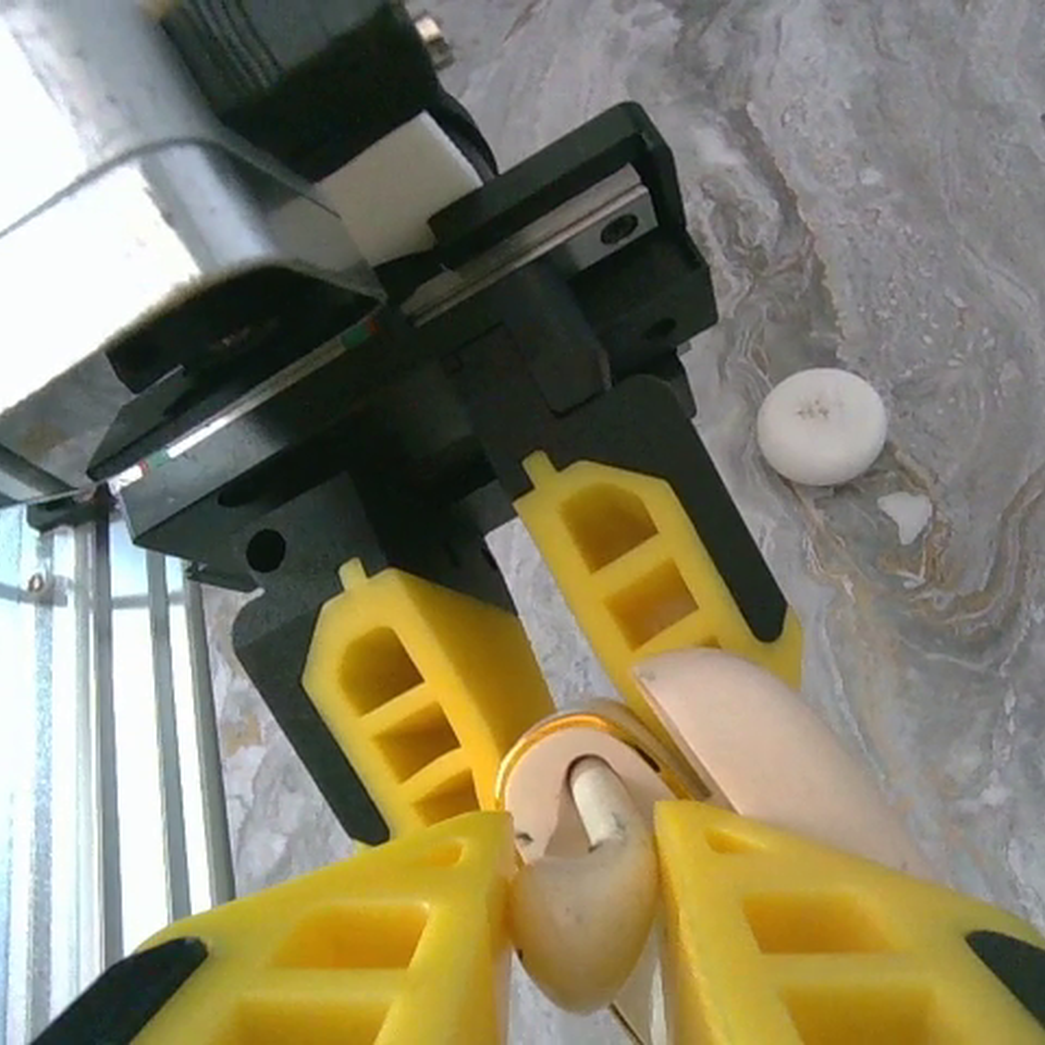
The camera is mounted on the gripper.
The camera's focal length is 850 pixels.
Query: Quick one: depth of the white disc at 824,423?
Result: 32.4 centimetres
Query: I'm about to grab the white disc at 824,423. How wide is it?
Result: 4.8 centimetres
